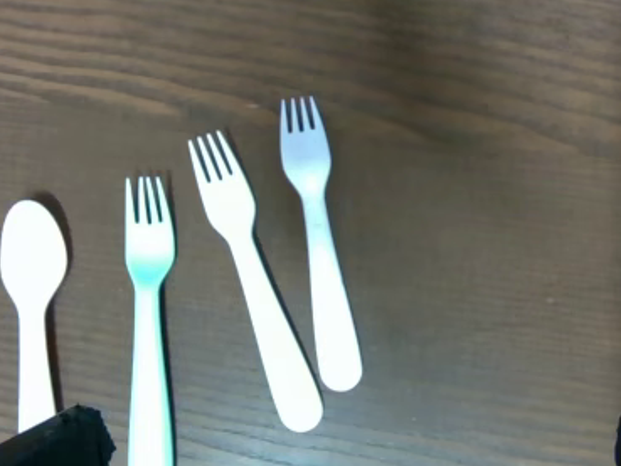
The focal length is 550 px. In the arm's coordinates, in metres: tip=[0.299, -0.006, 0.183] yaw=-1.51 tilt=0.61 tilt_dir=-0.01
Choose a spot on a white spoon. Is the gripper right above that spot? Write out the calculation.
White spoon: at (34, 244)
Where the gripper would land: (338, 364)
Offset right in the image ~ -0.160 m
Offset up in the image ~ 0.060 m
Image right, in the arm's axes = (cos(yaw), sin(yaw)) = (cos(-1.51), sin(-1.51)) = (0.061, -0.998)
Image up, in the arm's axes = (-sin(yaw), cos(yaw)) = (0.998, 0.061)
Move = offset right * image right + offset up * image up = -0.160 * (0.061, -0.998) + 0.060 * (0.998, 0.061) = (0.050, 0.163) m
New position = tip + move = (0.299, -0.006) + (0.050, 0.163) = (0.349, 0.157) m
Length of the move = sqrt(0.050**2 + 0.163**2) = 0.170 m
Lined up (within 0.02 m)? 0.170 >= 0.02, so no
